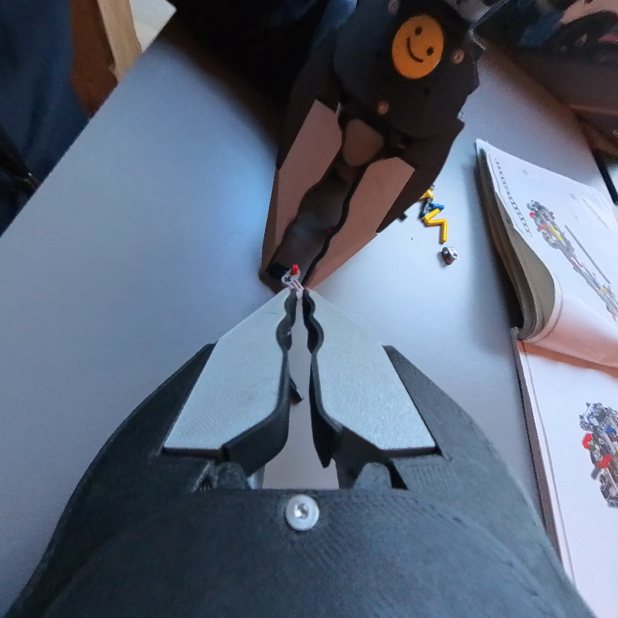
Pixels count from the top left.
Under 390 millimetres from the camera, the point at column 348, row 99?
yes
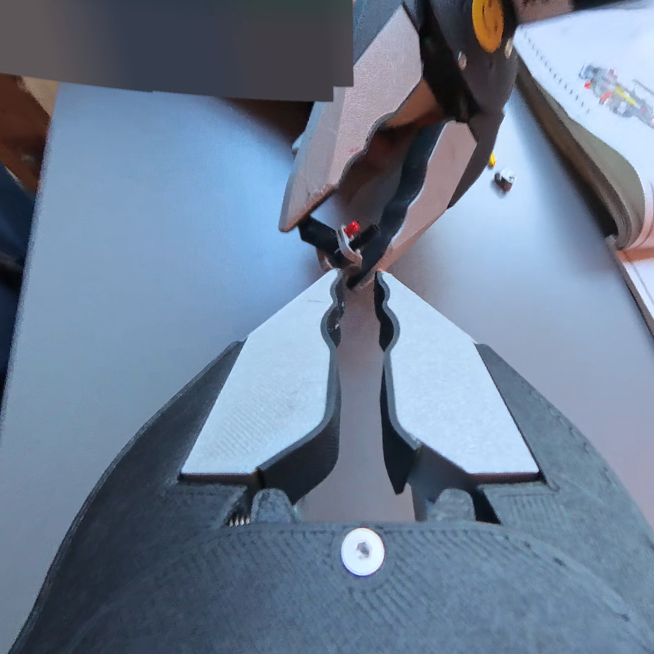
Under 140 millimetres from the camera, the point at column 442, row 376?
yes
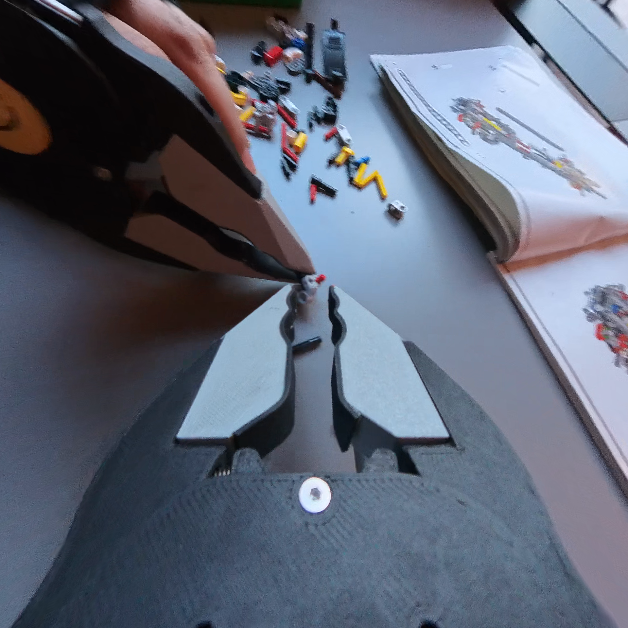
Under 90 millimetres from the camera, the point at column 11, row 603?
no
